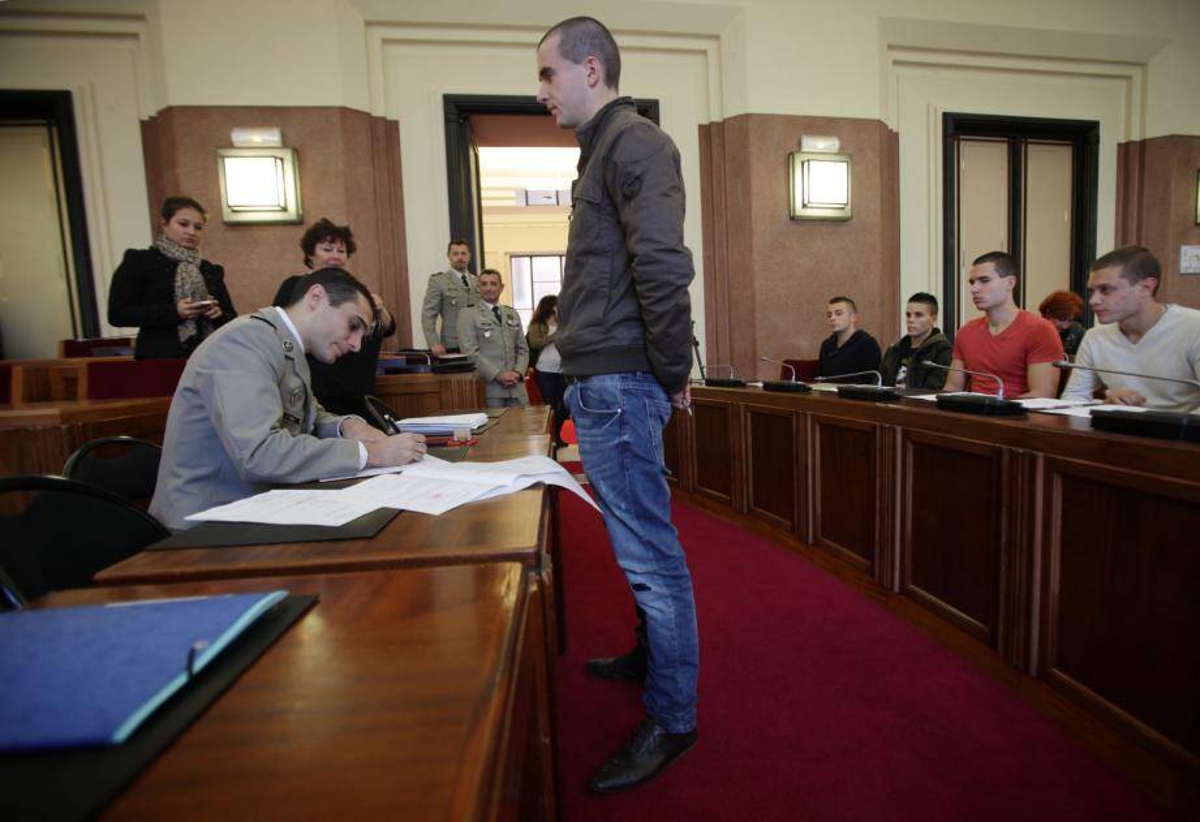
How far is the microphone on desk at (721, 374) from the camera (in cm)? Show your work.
Edge pixels: (702, 380), (746, 381)
True span: about 23.6 cm
Apparent span = sqrt((746 - 702)^2 + (381 - 380)^2) = 44 px
Focal length: about 650 px
Distance = focal length * true span / apparent span = 650 * 23.6 / 44 = 348.6 cm
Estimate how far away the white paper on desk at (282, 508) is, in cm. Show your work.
Edge pixels: (210, 509), (378, 509)
True span: about 26.4 cm
Apparent span = 378 - 210 = 168 px
Distance = focal length * true span / apparent span = 650 * 26.4 / 168 = 102.1 cm
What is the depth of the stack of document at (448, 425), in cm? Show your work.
Edge pixels: (398, 429), (488, 421)
True span: about 26.3 cm
Apparent span = sqrt((488 - 398)^2 + (429 - 421)^2) = 90 px
Distance = focal length * true span / apparent span = 650 * 26.3 / 90 = 189.9 cm
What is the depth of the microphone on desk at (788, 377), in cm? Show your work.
Edge pixels: (763, 380), (809, 382)
True span: about 21.1 cm
Apparent span = sqrt((809 - 763)^2 + (382 - 380)^2) = 46 px
Distance = focal length * true span / apparent span = 650 * 21.1 / 46 = 298.2 cm
